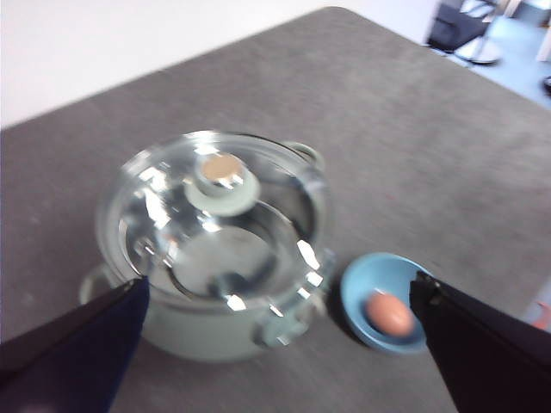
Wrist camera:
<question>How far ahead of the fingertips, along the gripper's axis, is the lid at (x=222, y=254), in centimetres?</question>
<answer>Roughly 33.1 cm ahead of the tips.</answer>
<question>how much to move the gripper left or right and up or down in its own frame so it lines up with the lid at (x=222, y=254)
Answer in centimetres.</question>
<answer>Move 7.6 cm left and 15.9 cm down.</answer>
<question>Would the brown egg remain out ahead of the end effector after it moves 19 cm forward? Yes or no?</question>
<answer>yes</answer>
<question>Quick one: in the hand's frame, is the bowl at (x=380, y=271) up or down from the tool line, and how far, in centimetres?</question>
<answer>It's 17.6 cm down.</answer>
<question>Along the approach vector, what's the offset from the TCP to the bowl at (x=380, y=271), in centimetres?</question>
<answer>It's 31.7 cm.</answer>
